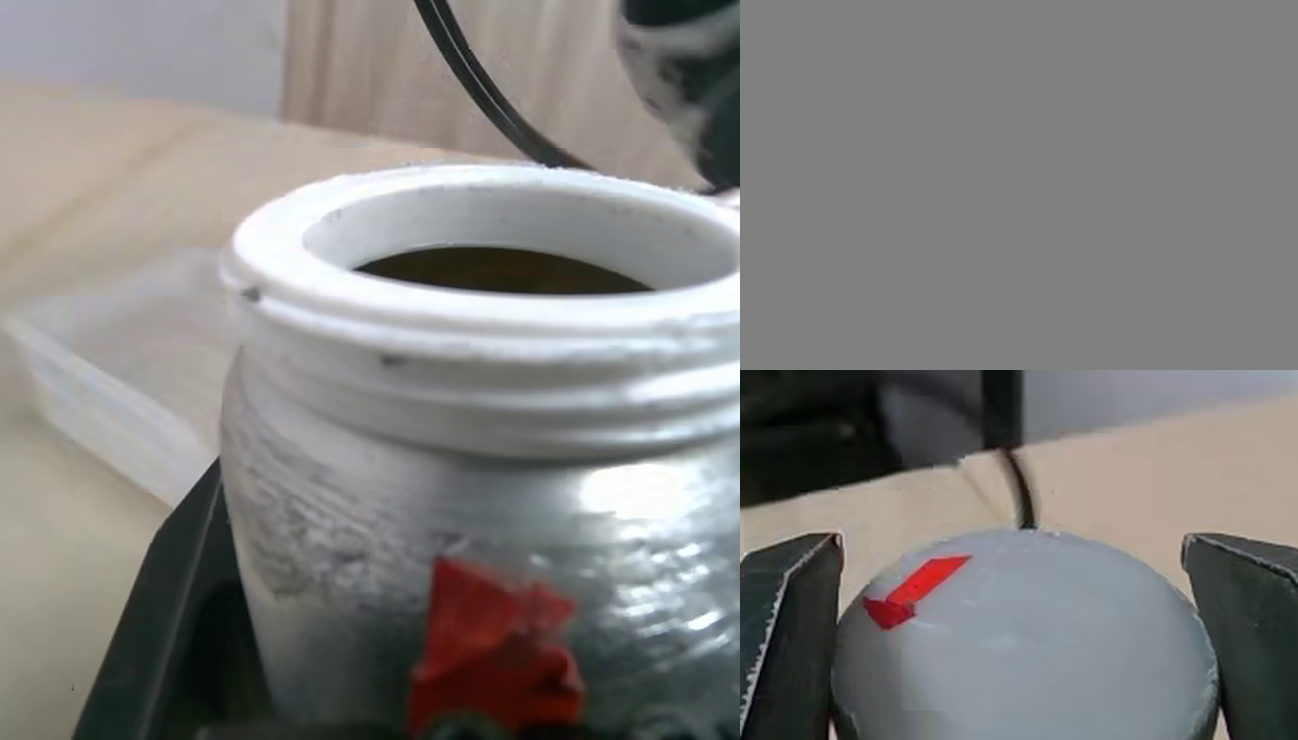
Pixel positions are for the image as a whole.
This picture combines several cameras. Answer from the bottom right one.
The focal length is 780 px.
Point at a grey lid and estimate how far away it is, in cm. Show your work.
Position in the image: (1020, 687)
Opposite edges: (833, 695), (1218, 695)
Size in the image = 1218 - 833 = 385 px
Real size: about 4.3 cm
Distance = focal length * real size / size in the image = 780 * 4.3 / 385 = 8.7 cm
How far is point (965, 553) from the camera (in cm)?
10.9
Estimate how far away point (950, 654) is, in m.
0.09
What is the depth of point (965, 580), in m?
0.10
